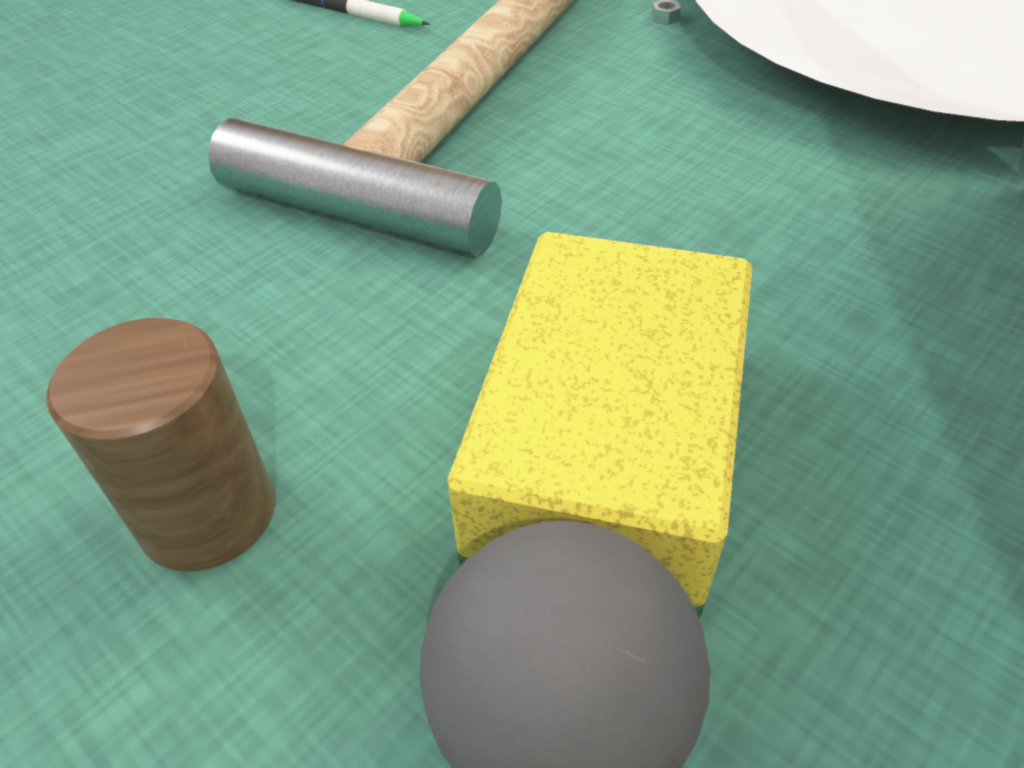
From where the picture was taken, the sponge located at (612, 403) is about 20 centimeters away.
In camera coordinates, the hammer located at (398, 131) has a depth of 31 centimeters.
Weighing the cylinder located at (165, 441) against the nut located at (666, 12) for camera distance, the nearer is the cylinder.
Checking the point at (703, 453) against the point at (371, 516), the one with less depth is the point at (703, 453).
